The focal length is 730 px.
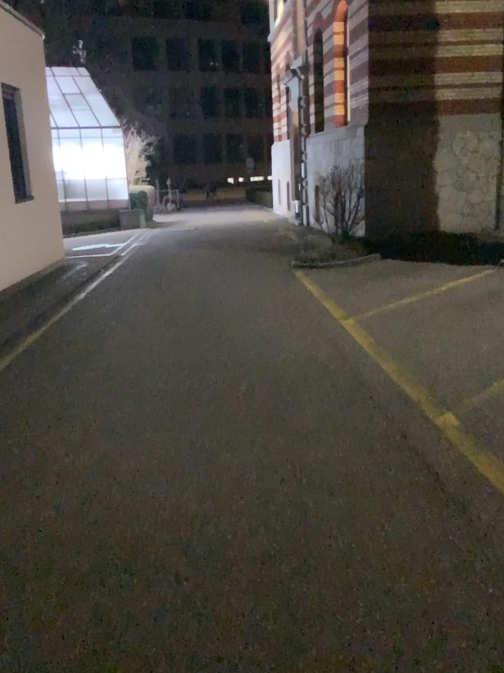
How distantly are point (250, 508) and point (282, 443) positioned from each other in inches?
32.8

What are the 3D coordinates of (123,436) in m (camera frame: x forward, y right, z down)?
(4.48, -0.78, 0.61)

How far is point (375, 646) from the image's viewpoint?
2352 millimetres

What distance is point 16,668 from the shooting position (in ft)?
7.85

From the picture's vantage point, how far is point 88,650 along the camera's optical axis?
8.05 feet

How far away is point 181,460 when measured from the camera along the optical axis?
4.05m

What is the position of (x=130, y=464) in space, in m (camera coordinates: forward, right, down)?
(4.04, -0.67, 0.70)

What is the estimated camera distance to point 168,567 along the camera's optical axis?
294cm

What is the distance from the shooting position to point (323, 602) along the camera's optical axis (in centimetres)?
262

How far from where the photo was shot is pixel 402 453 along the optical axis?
3.92 meters

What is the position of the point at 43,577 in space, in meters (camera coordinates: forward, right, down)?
(2.92, -0.82, 0.95)

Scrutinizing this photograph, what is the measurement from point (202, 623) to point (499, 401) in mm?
2721

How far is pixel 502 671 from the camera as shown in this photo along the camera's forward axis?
2.19 metres

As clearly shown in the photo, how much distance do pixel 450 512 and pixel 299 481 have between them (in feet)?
2.60

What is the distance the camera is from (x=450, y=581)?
2684 mm
